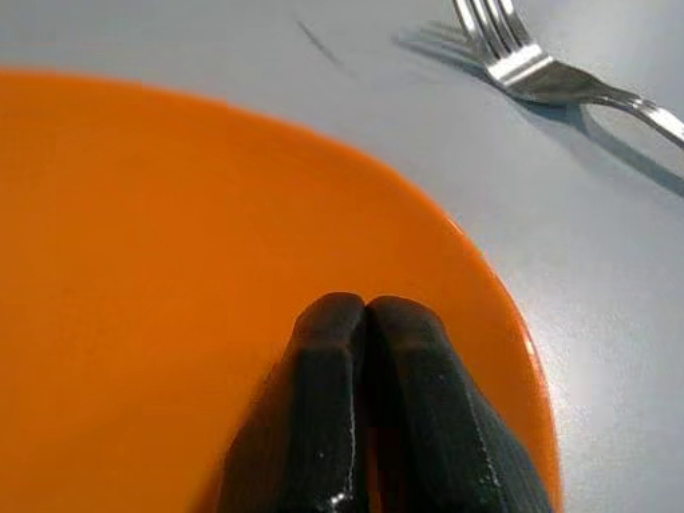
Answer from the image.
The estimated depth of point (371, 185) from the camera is 14 cm.
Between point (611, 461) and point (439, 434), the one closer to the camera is point (439, 434).
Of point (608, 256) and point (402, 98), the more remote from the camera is point (402, 98).
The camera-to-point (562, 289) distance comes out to 12 cm.
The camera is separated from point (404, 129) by 16 cm.
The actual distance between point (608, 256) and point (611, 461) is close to 5 cm.
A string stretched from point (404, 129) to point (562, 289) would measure 6 cm.
